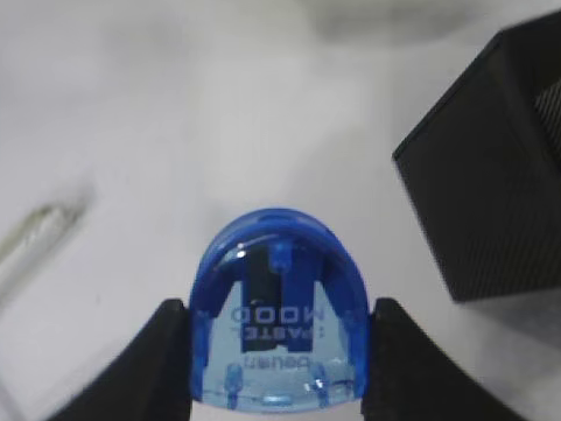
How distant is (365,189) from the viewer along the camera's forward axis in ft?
0.850

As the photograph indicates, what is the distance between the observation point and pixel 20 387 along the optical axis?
0.233m

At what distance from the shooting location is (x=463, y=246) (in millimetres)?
221

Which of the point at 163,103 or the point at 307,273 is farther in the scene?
the point at 163,103

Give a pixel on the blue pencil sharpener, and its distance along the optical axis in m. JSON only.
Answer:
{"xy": [280, 314], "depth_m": 0.110}

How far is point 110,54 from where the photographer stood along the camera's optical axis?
0.864ft

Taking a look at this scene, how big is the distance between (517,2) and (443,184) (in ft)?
0.411

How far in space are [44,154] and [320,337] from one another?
0.186m

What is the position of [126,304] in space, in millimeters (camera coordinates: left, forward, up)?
(65, 242, -40)

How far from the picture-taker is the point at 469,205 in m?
0.206

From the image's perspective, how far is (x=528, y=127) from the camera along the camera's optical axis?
15.7cm

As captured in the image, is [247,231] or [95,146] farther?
[95,146]

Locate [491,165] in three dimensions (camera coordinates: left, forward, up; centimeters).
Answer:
(-6.7, 18.1, 1.4)

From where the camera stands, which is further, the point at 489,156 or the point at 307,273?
the point at 489,156

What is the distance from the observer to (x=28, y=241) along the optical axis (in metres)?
0.236

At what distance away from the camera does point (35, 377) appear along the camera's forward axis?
9.21 inches

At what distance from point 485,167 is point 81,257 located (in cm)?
16.6
